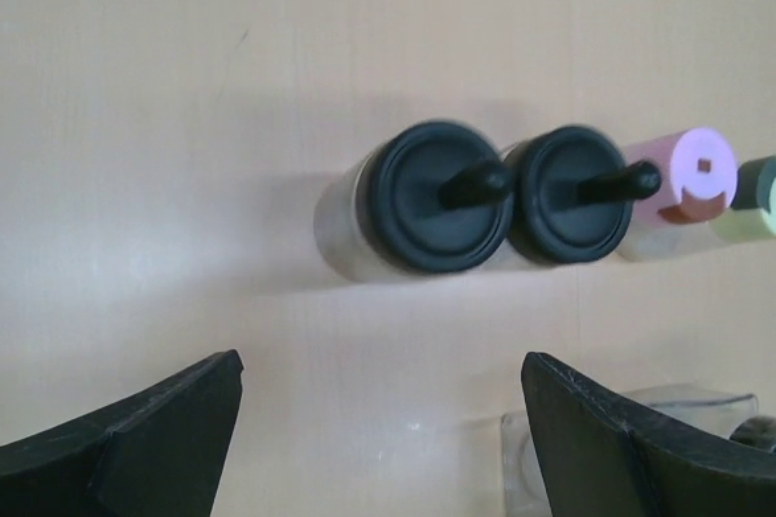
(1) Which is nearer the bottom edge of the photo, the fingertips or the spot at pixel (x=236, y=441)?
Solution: The spot at pixel (x=236, y=441)
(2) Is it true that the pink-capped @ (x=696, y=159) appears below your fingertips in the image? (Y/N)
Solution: N
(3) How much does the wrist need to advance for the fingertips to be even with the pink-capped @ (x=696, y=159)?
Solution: 14.0 cm
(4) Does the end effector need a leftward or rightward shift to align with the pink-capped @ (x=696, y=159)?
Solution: Right
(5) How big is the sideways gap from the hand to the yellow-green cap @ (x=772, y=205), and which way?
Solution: Right 21.0 cm
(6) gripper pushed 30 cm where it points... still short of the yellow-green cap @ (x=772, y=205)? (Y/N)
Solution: N
